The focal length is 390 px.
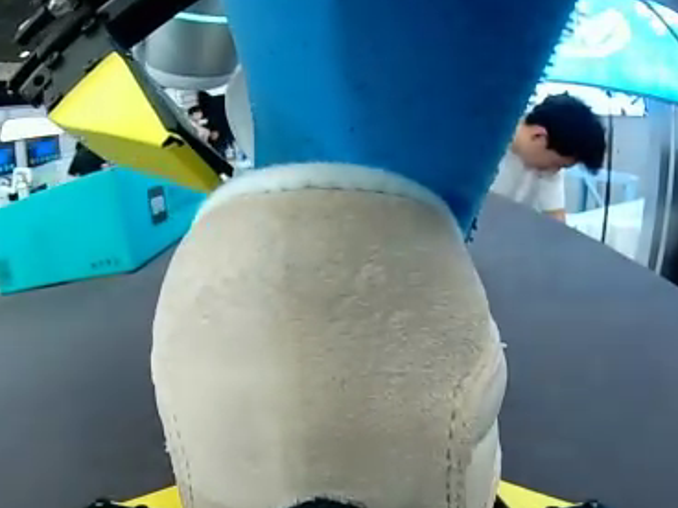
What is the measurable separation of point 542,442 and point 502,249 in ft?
1.062

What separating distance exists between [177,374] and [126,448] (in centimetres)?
14.1

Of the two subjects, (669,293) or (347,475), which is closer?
(347,475)

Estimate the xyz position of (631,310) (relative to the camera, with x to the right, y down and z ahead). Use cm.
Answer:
(25.4, 3.5, 26.9)

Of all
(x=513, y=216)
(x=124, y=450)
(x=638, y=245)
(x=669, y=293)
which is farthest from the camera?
(x=638, y=245)

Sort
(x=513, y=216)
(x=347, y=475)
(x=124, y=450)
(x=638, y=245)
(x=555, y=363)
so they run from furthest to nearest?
(x=638, y=245) → (x=513, y=216) → (x=555, y=363) → (x=124, y=450) → (x=347, y=475)

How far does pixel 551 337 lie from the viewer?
0.237 metres

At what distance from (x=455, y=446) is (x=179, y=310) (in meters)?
0.056

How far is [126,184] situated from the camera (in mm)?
451

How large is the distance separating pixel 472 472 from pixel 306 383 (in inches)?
1.43

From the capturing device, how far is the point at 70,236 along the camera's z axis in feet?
1.449

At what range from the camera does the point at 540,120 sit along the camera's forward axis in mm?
959

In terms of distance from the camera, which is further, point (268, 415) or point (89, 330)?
point (89, 330)

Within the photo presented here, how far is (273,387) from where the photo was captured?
6.0cm

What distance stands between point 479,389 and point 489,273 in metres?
0.323

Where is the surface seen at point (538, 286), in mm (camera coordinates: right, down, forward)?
(184, 23, 327)

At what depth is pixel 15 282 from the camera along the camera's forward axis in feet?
1.511

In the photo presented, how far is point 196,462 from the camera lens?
0.062m

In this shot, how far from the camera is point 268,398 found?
0.196 feet

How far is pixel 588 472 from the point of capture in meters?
0.123

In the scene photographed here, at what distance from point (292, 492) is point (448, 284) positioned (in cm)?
4.6

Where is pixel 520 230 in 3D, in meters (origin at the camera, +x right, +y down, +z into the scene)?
(0.260, -0.042, 0.523)
